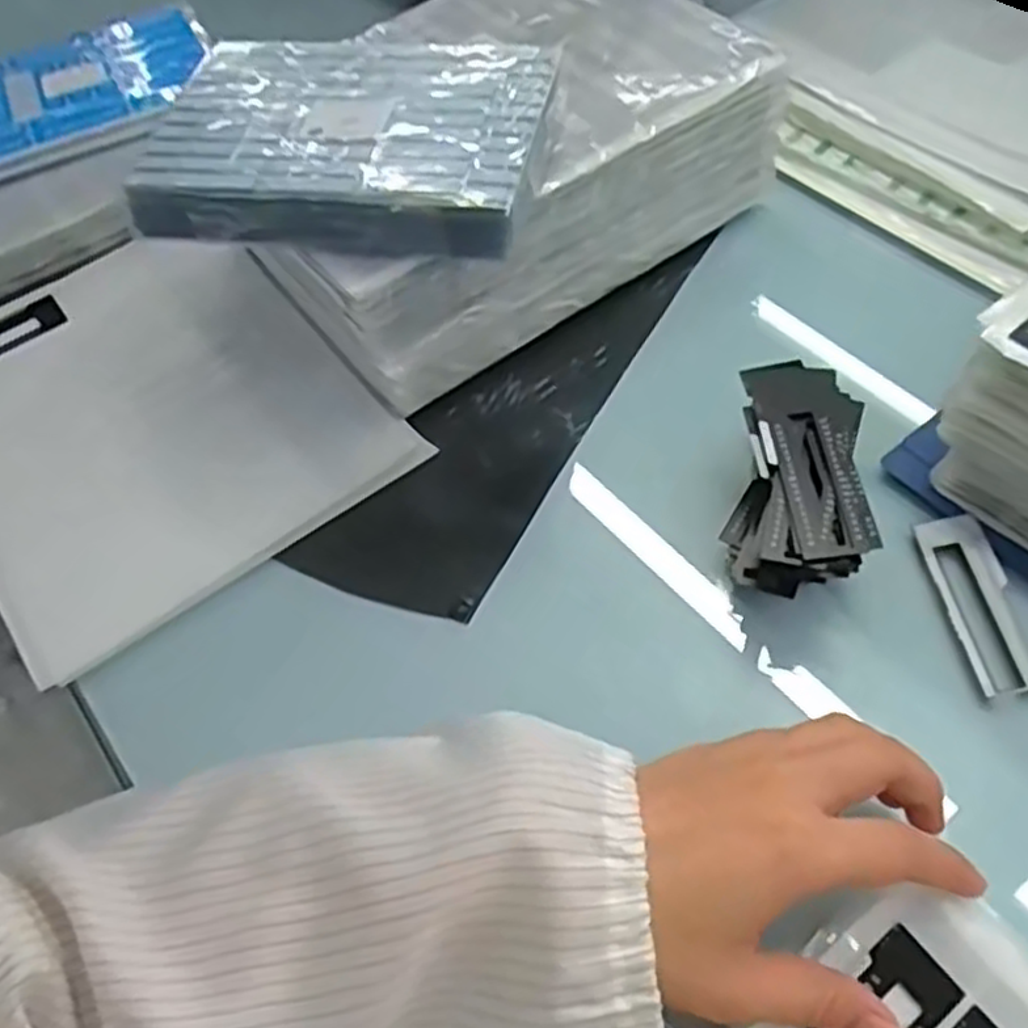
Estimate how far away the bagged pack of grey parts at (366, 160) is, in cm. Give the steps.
Edges: (148, 141), (533, 152)
True span ≈ 18.1 cm
Span in the image = √((533 - 148)² + (152 - 141)²) = 385 px
Focal length ≈ 880 px
Depth = focal length × true span / span in the image = 880 × 18.1 / 385 = 41.4 cm
